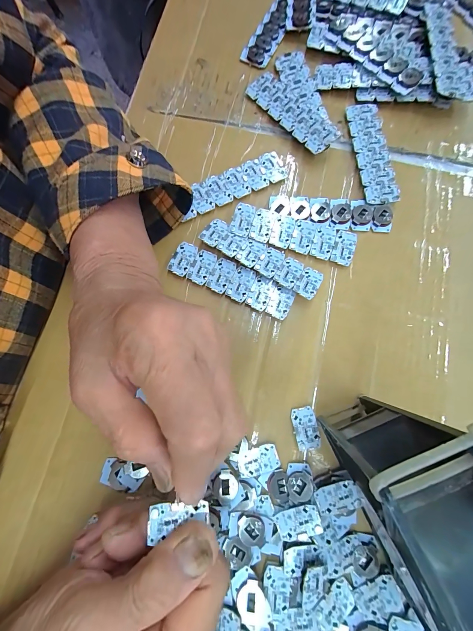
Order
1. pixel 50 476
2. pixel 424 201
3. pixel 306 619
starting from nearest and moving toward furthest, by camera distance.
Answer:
pixel 306 619, pixel 50 476, pixel 424 201

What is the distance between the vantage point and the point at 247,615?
16.3 cm

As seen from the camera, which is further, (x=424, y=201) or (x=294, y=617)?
(x=424, y=201)

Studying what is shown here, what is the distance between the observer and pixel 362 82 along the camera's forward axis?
25.5 cm

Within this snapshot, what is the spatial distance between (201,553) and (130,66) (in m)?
0.901

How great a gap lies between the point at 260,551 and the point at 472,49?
49.7 cm

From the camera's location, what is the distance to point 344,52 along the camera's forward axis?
26.0cm

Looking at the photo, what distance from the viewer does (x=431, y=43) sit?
0.248 metres

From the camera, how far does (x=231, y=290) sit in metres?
0.220

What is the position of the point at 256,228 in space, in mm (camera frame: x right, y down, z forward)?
(18, -76, 229)

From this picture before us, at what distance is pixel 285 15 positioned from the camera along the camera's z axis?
0.281 m

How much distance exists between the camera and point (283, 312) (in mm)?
214

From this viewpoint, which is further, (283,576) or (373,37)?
(373,37)

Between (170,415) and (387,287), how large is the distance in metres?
0.207

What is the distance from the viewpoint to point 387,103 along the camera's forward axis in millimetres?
255

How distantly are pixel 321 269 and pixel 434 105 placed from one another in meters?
0.201

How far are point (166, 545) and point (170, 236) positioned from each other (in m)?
0.210

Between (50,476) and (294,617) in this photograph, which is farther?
(50,476)

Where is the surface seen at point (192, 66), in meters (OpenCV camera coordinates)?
(-0.046, -0.260, 0.276)

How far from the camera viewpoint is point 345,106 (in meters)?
0.259

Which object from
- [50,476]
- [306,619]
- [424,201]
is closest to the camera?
[306,619]

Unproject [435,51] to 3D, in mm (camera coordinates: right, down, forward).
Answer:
(185, -246, 245)

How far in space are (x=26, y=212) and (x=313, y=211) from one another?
221 mm
